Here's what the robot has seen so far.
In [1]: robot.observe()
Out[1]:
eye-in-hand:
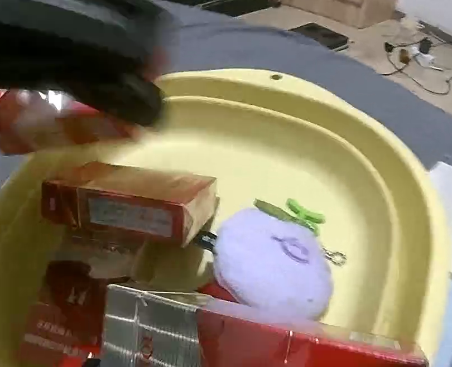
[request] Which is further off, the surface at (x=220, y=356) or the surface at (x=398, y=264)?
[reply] The surface at (x=398, y=264) is farther.
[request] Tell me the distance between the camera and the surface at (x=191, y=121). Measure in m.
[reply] Looks like 0.298 metres.
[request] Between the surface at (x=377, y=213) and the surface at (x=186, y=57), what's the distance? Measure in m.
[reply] approx 0.287 metres
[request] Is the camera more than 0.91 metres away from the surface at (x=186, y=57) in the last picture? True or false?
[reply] False
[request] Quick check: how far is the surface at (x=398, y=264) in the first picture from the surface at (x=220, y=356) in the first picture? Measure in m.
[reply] That's roughly 0.151 metres.
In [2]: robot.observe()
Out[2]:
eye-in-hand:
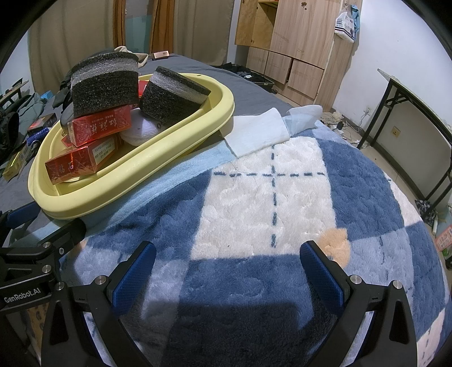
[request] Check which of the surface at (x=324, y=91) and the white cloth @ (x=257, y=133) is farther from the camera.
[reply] The surface at (x=324, y=91) sits farther back.
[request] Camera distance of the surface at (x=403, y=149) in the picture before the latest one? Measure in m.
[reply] I'd estimate 0.244 metres.
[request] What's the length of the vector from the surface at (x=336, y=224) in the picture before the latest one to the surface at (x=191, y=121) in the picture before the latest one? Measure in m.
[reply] I get 0.149 metres.
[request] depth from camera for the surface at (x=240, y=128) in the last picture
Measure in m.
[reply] Maybe 0.168 metres.
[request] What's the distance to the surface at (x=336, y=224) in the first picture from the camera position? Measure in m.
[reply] Depth: 0.232 metres.
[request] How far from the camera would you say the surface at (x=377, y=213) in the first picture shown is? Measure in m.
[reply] About 0.228 metres from the camera.
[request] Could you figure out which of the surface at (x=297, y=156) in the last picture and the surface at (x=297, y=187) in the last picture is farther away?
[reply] I think the surface at (x=297, y=156) in the last picture.
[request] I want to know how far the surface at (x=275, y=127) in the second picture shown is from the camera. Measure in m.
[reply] Somewhere near 0.178 metres.
